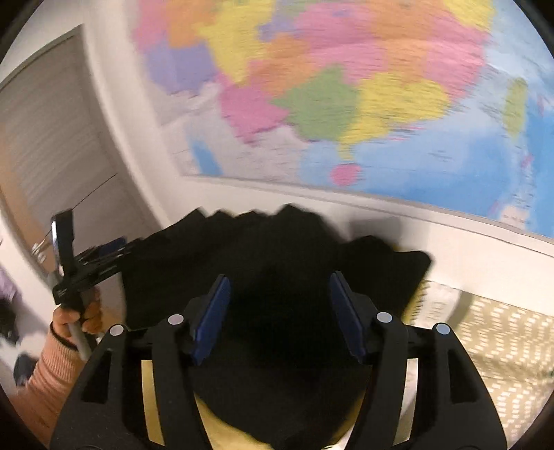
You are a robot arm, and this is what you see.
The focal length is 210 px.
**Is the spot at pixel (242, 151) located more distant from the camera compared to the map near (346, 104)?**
Yes

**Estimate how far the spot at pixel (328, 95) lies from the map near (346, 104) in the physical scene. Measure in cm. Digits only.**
2.0

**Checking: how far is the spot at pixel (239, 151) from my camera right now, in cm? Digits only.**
31.1

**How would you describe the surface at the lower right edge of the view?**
It is a pale cream surface with a darker, repeating woven-looking pattern.

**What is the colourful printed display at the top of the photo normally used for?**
It is a map, used for seeing where countries and other places are.

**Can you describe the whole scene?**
Two black gripper fingers reach up from the bottom towards a crumpled dark object in the middle. Behind it is a pale wall or panel with a colourful map, and at the left a hand holds a black device. A patterned light surface shows at the lower right.

